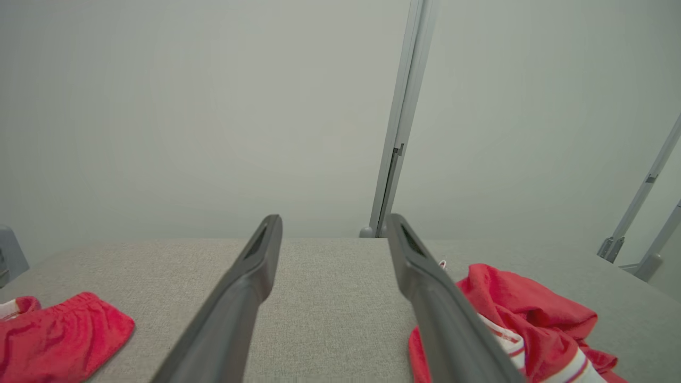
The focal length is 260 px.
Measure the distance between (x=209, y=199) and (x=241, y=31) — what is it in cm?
40.3

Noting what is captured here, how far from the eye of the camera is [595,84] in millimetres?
737

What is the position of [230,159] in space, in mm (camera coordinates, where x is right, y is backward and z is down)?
(-274, -649, -104)

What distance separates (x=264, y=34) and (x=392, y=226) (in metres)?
0.618

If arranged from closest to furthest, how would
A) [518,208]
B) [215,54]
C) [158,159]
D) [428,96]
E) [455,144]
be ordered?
[215,54], [158,159], [428,96], [455,144], [518,208]

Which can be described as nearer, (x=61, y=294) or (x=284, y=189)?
(x=61, y=294)

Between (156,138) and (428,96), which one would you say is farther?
(428,96)

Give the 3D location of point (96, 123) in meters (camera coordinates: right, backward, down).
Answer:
(-0.541, -0.556, -0.174)

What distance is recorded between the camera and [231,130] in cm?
62.1

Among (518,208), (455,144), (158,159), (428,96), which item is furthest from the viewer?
(518,208)

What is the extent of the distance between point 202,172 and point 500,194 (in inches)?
35.16

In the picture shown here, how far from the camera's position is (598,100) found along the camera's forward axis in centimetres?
75.8

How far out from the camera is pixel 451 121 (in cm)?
72.6

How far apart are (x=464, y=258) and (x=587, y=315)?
0.693 feet

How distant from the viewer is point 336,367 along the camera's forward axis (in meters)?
0.248

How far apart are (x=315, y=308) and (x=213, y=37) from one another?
0.576 metres

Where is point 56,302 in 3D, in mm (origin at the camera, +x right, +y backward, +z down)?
(-329, -283, 118)

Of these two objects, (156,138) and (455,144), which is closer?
(156,138)

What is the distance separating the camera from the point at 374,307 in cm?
32.6

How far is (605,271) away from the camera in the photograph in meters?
0.490

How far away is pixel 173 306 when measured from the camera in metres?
0.295

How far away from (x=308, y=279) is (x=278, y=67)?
1.567 feet

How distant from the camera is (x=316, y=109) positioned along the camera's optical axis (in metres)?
0.641
